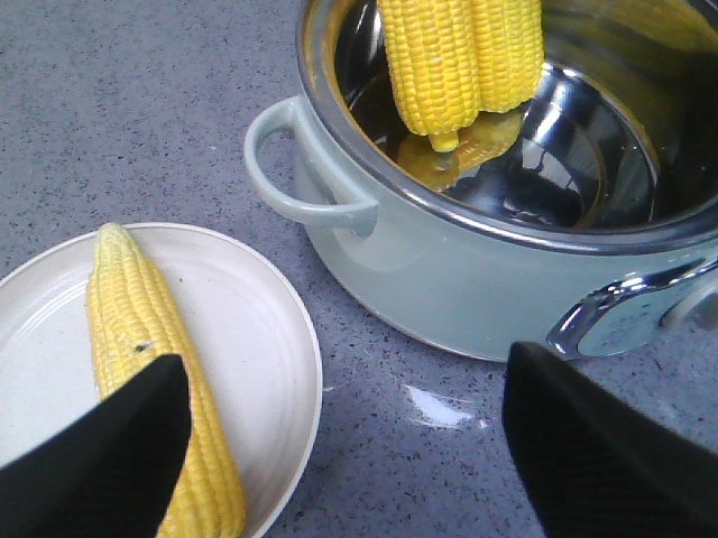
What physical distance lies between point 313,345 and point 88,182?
20.6 cm

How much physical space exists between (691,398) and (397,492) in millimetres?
177

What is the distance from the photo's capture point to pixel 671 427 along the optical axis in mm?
310

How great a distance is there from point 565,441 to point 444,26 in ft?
0.802

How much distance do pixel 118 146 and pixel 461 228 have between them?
0.944 feet

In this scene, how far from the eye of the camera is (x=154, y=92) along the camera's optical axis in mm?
433

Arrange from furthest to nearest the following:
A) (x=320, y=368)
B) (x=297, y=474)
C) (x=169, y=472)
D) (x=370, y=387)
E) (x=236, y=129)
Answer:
(x=236, y=129), (x=370, y=387), (x=320, y=368), (x=297, y=474), (x=169, y=472)

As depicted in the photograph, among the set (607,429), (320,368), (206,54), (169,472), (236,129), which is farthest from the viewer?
(206,54)

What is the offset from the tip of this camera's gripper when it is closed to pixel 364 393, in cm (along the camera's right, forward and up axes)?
(0.9, 19.3, -5.4)

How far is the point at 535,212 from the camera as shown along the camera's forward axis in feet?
1.165

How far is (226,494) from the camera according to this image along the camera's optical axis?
24.7 cm

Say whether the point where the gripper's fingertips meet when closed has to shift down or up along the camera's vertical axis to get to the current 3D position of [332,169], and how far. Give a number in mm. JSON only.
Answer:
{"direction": "up", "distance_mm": 63}

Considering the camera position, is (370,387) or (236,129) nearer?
(370,387)

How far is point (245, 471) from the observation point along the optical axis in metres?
0.284

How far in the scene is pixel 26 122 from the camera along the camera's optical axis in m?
0.412

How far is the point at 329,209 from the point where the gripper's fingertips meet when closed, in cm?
11.8

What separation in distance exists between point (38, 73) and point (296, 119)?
0.295m

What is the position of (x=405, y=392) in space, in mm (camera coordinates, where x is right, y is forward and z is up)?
(33, 315, -83)

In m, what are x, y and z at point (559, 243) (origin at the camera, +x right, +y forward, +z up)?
(0.079, 0.209, 0.001)

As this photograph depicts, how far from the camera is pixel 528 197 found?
0.361m

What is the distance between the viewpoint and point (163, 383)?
0.333 ft

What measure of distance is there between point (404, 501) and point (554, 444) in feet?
0.698

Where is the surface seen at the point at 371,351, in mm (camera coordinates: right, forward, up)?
(15, 327, -62)

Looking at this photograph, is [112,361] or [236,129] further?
[236,129]

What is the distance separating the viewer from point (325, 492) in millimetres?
287

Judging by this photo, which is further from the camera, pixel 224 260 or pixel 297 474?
pixel 224 260

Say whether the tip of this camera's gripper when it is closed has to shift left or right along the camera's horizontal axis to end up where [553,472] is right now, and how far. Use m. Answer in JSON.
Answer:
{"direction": "right", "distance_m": 0.036}
